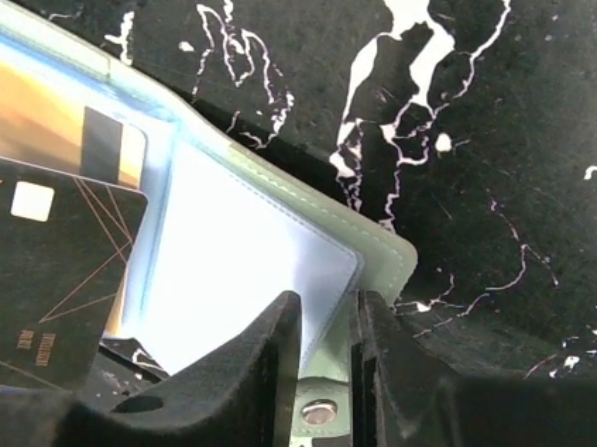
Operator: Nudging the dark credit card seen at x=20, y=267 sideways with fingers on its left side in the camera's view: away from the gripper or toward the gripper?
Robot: toward the gripper
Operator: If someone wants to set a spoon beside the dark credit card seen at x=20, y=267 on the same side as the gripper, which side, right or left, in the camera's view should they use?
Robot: right
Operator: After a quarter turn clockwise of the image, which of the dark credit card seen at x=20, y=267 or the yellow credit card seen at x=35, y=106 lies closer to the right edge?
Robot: the yellow credit card
